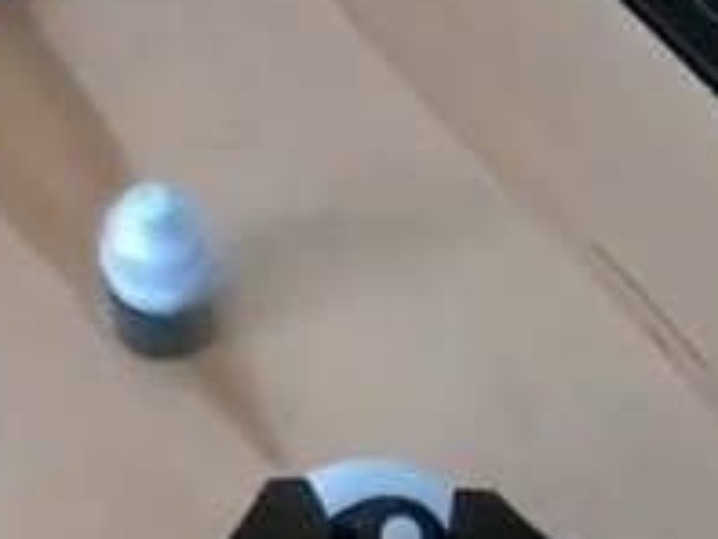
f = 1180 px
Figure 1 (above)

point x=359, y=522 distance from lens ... 0.099 meters
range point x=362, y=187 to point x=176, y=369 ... 0.052 meters
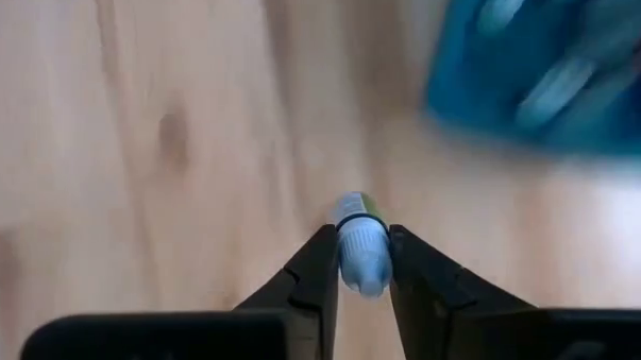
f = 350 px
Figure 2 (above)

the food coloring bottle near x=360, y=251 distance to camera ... 0.091 meters
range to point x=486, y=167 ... 0.213 meters
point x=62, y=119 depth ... 0.203 meters
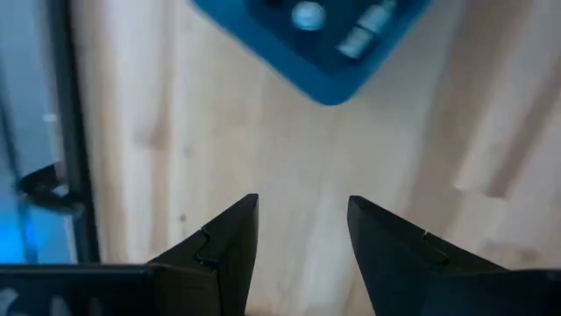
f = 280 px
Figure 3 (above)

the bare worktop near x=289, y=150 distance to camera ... 0.261 meters
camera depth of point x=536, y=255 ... 0.250 meters
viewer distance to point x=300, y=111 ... 0.247 meters
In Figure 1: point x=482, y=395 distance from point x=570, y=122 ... 0.063 meters
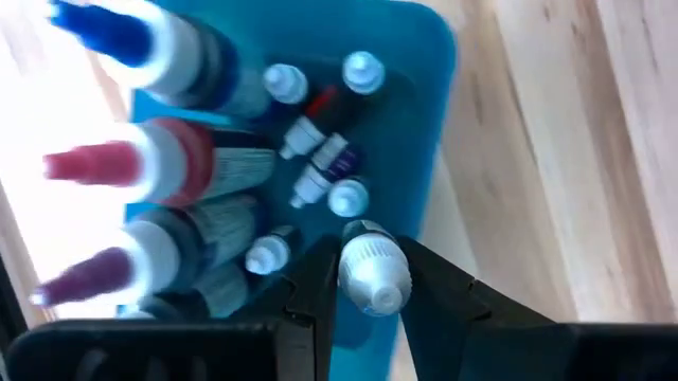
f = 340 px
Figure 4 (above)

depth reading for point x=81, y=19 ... 0.087 meters
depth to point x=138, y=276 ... 0.116 meters
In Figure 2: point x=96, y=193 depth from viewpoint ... 0.203 meters
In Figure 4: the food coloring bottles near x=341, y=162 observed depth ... 0.174 meters
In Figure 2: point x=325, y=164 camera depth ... 0.209 meters
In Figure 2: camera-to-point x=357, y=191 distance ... 0.209 meters
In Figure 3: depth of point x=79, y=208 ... 0.315 meters
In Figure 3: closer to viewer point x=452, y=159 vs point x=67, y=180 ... point x=452, y=159
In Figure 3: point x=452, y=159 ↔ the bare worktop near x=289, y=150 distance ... 0.138 meters
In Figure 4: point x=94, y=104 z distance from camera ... 0.222 meters
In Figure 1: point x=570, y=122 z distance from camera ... 0.246 meters
